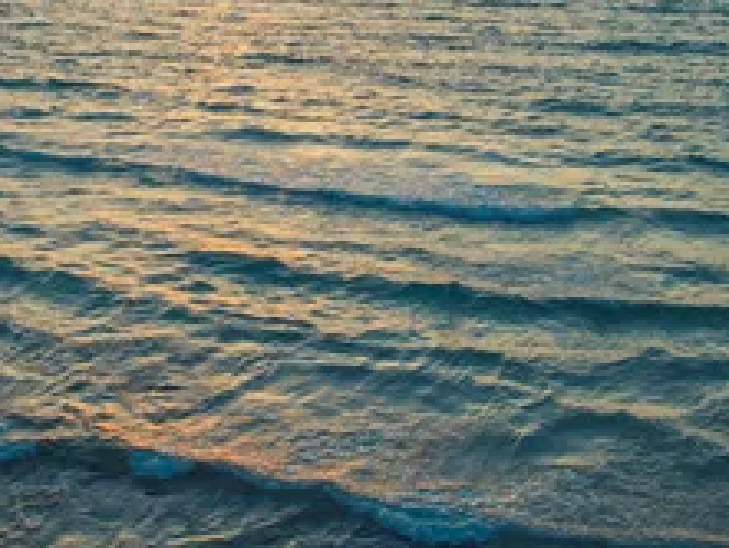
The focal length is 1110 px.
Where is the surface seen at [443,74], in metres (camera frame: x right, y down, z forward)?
(2.66, -6.85, 37.78)

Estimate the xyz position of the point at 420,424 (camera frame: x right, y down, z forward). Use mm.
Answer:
(621, 1740, 13623)

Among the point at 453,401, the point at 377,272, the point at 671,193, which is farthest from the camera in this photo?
the point at 671,193

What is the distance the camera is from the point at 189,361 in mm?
15084

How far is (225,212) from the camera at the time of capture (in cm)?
2179

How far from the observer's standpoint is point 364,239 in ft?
66.8

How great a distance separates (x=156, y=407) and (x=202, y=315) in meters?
3.15

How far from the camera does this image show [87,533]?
10912 mm

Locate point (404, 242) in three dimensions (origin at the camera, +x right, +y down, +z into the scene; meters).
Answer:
(0.67, -0.60, 20.19)

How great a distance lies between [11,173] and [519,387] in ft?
46.2

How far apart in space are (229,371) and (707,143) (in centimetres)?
1722

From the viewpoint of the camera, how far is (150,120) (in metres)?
29.9

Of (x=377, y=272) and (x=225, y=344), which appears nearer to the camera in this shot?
(x=225, y=344)

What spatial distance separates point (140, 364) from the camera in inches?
586

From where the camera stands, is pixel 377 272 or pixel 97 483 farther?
pixel 377 272

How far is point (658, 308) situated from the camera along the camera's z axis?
17478 millimetres

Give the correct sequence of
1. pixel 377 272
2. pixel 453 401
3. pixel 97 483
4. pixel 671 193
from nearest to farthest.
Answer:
1. pixel 97 483
2. pixel 453 401
3. pixel 377 272
4. pixel 671 193

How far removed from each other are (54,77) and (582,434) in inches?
1070

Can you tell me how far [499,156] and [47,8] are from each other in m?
38.9

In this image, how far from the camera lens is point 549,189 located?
2370 centimetres

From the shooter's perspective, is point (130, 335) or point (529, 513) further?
point (130, 335)

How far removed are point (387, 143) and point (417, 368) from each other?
1349 cm

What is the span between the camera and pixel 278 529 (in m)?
11.3
